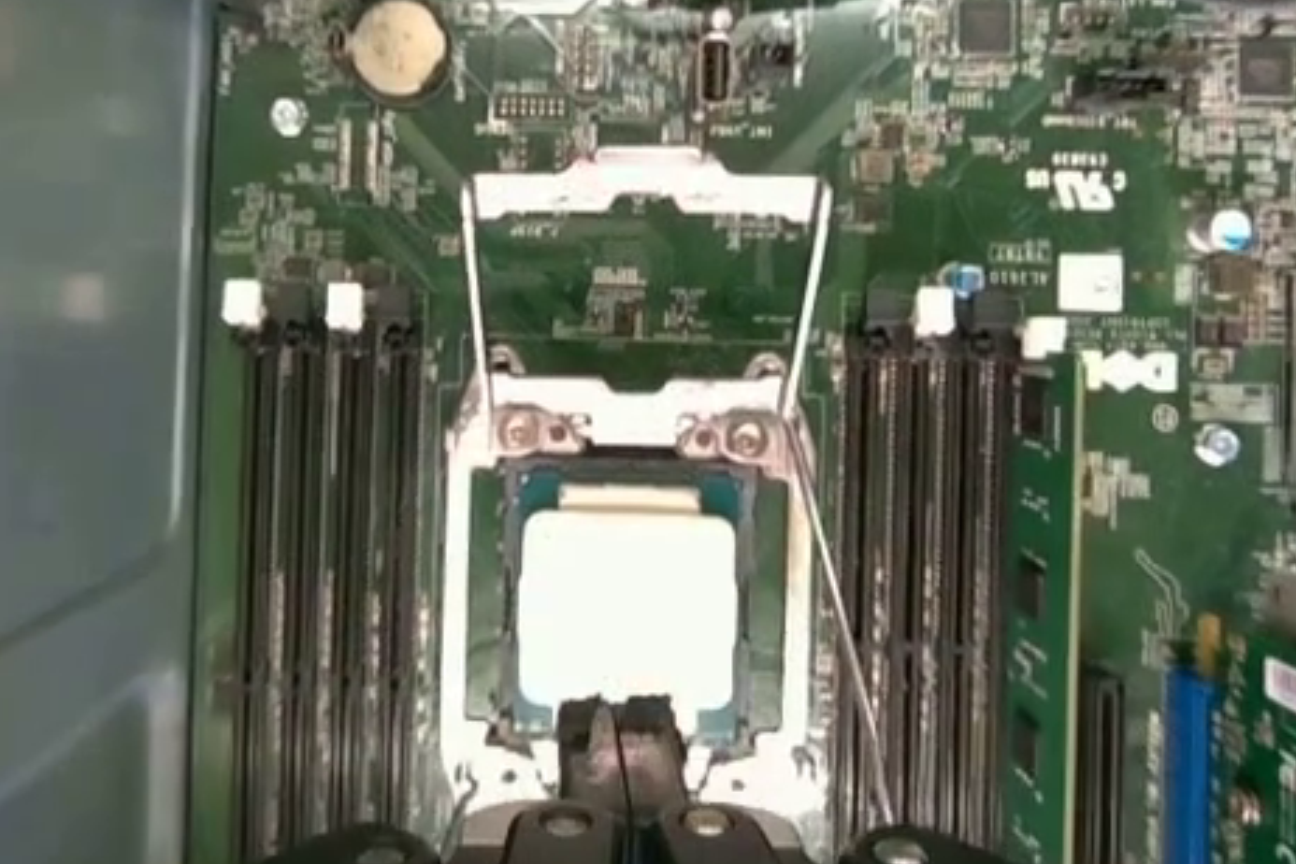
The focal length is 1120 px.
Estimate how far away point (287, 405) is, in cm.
23.2
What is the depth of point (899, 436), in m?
0.227
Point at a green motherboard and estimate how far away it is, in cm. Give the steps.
Location: (986, 214)
Edge pixels: (203, 392), (1285, 444)
Size in pixels = √((1285 - 203)² + (444 - 392)²) = 1083 px
True size ≈ 22.4 cm
Depth = focal length × true size / size in pixels = 1120 × 22.4 / 1083 = 23.2 cm
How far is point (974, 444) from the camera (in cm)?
22.5
